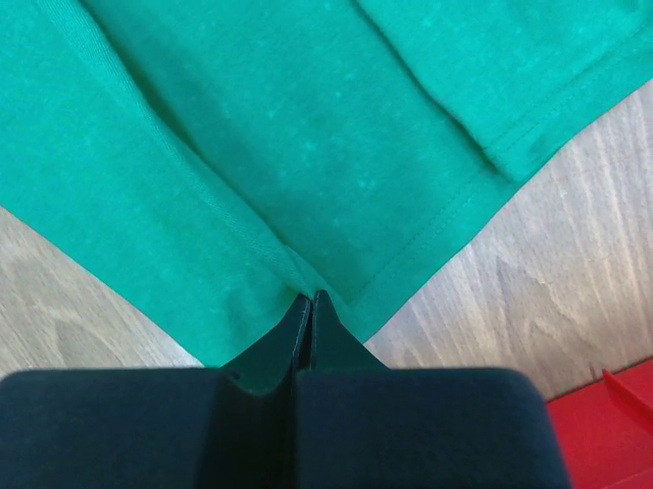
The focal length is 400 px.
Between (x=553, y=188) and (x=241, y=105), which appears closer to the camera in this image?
(x=241, y=105)

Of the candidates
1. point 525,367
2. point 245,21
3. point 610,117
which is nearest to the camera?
point 245,21

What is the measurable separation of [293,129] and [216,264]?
0.226ft

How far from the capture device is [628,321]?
20.4 centimetres

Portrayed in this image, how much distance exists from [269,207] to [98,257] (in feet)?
0.26

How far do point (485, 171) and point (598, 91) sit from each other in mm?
54

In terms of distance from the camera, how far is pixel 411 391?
3.3 cm

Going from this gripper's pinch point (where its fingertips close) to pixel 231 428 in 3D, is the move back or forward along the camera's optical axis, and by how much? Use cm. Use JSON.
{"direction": "back", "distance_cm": 10.8}

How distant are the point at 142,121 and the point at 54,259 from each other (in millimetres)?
75

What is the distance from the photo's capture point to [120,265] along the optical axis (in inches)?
6.97

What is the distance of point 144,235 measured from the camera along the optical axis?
17.4 cm

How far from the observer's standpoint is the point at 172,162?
0.16 metres

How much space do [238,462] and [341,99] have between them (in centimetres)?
14.7

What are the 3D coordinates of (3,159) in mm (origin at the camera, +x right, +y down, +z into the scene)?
(-134, -36, 162)

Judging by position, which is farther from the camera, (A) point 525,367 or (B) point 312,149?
(A) point 525,367

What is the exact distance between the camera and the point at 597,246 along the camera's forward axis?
0.628 feet

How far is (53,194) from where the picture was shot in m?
0.17

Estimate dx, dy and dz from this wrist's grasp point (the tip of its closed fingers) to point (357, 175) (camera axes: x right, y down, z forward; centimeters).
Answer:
(1.8, -5.0, 2.4)

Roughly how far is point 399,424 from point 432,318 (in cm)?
17.3

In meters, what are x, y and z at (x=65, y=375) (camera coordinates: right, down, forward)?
(-0.023, 0.011, 0.034)

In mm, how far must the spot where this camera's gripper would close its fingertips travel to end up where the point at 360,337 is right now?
55

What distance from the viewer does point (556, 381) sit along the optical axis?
21.2cm

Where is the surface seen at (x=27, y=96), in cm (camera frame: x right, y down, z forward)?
(-12.0, -6.0, 15.7)

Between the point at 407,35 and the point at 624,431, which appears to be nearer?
the point at 407,35

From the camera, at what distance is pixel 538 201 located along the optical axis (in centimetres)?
18.3

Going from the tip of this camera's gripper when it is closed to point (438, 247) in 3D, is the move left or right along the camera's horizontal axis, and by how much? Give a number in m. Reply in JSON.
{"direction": "right", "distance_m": 0.056}

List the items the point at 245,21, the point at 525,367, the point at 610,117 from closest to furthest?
1. the point at 245,21
2. the point at 610,117
3. the point at 525,367
